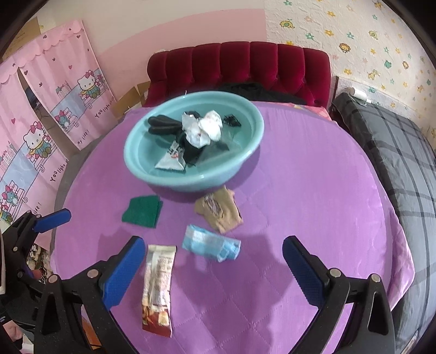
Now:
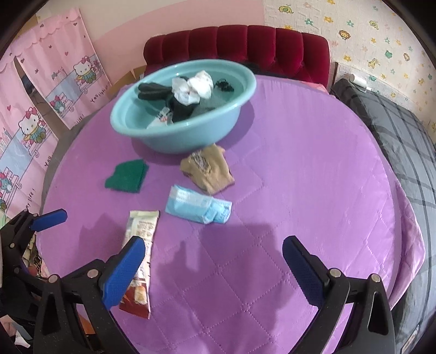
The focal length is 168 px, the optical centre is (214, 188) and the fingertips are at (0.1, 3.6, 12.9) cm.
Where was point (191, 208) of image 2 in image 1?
[206, 248]
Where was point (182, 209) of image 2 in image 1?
[198, 248]
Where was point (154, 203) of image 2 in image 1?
[171, 238]
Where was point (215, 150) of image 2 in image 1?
[226, 194]
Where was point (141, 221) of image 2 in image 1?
[161, 256]
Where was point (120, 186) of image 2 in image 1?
[137, 222]
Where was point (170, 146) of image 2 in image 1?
[184, 188]
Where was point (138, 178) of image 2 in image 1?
[154, 214]
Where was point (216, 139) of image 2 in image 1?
[226, 179]
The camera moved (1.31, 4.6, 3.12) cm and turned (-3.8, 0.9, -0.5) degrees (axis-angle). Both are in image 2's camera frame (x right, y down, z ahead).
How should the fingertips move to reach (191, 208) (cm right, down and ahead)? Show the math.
Match in image 1: (206, 248)
Lens distortion: too large to triangulate
Depth ≈ 20.7 cm
Right of the camera = (x − centre x) × depth ÷ focal length = (191 − 214) × 20.7 ÷ 168 = -2.8 cm
Down from the camera = (y − centre y) × depth ÷ focal length = (208 − 188) × 20.7 ÷ 168 = 2.5 cm
From the fingertips = (right, down, depth) − fingertips = (-2.8, 2.5, 20.7) − (0.1, 3.6, 12.9) = (-2.9, -1.1, 7.8) cm
Between the fingers? no
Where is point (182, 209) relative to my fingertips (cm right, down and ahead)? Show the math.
Match in image 1: (198, 248)
Lens distortion: too large to triangulate
Depth ≈ 21.3 cm
Right of the camera = (x − centre x) × depth ÷ focal length = (182 − 214) × 21.3 ÷ 168 = -4.1 cm
Down from the camera = (y − centre y) × depth ÷ focal length = (209 − 188) × 21.3 ÷ 168 = 2.7 cm
From the fingertips = (right, down, depth) − fingertips = (-4.1, 2.7, 21.3) − (0.1, 3.6, 12.9) = (-4.2, -0.9, 8.4) cm
Between the fingers? no
